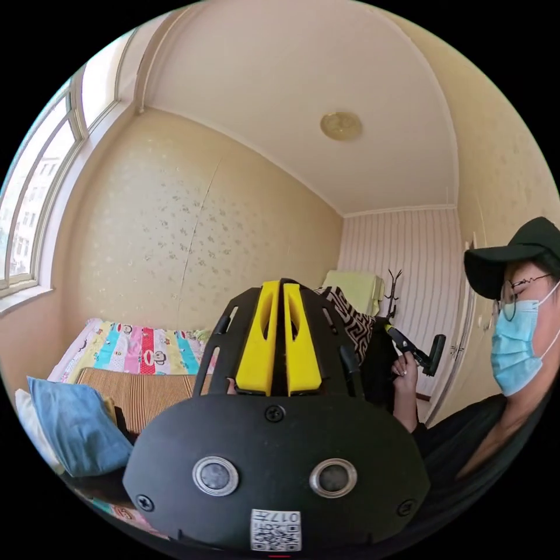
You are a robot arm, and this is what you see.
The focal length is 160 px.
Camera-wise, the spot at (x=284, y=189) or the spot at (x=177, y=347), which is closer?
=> The spot at (x=177, y=347).
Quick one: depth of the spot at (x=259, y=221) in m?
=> 2.05 m.
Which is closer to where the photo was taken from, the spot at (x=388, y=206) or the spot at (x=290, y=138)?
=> The spot at (x=290, y=138).
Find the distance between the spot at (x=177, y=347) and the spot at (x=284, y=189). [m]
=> 2.43 m.
